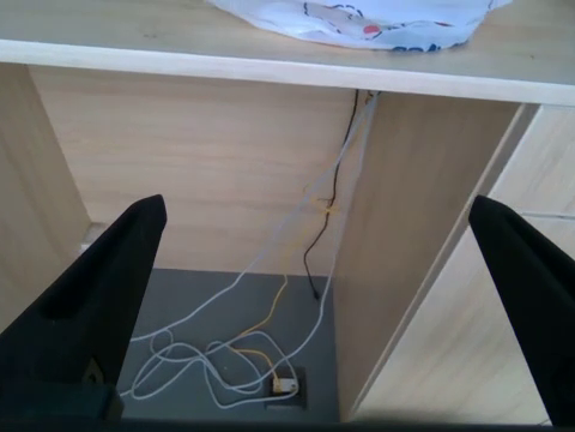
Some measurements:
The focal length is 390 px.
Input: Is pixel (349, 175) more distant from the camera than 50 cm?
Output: Yes.
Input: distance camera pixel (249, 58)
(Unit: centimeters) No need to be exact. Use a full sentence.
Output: The depth of pixel (249, 58) is 33 cm.
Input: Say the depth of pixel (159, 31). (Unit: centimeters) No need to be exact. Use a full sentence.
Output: Pixel (159, 31) lies at roughly 36 cm from the camera.
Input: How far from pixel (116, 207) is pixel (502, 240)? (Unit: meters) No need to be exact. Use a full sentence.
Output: Pixel (116, 207) lies at a distance from pixel (502, 240) of about 1.15 m.
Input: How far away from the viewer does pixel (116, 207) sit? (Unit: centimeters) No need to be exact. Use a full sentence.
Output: The estimated depth of pixel (116, 207) from the camera is 113 cm.
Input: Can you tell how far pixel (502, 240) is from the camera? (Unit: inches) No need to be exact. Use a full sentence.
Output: From the lens, pixel (502, 240) is about 4 in away.
